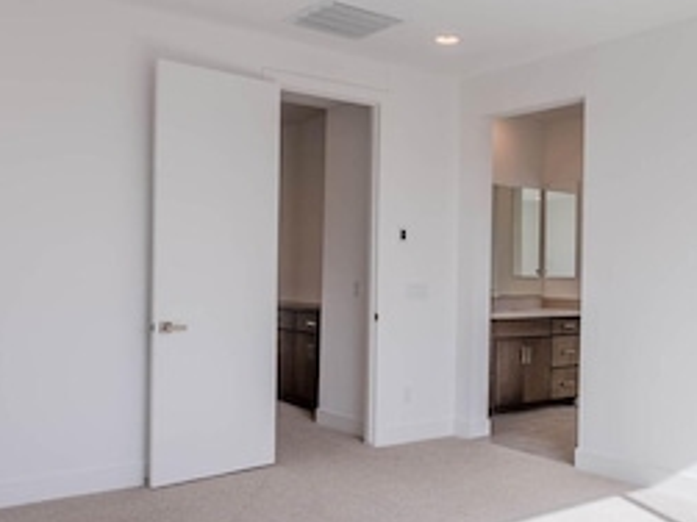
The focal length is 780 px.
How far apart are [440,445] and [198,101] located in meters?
2.77

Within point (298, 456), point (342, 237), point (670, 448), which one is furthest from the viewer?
point (342, 237)

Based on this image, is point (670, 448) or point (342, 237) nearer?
point (670, 448)

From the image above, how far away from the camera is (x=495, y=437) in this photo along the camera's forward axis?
224 inches

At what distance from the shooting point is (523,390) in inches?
260

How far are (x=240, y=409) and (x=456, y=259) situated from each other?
194 cm

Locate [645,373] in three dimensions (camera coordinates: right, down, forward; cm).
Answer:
(175, 66, 436)

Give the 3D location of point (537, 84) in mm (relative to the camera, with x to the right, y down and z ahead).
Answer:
(1302, -1195, 5151)

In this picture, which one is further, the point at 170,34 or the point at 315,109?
the point at 315,109

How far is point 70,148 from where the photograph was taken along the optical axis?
4411 millimetres

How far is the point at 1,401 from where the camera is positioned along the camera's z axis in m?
4.26

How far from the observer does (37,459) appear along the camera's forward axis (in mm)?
4354

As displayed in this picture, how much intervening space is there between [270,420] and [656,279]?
2.51m

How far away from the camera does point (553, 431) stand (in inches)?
228

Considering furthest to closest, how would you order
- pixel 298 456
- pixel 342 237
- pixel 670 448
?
pixel 342 237, pixel 298 456, pixel 670 448

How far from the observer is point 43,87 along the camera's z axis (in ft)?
14.2

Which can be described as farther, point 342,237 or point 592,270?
point 342,237

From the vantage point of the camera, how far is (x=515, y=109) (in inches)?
212

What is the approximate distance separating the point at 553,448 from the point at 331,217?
2444mm

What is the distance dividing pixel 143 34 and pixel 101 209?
1.02 meters

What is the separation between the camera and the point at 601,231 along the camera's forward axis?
4.67 metres

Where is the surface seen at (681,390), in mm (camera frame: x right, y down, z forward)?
(1883, 728, 4147)

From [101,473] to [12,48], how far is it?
7.47 feet
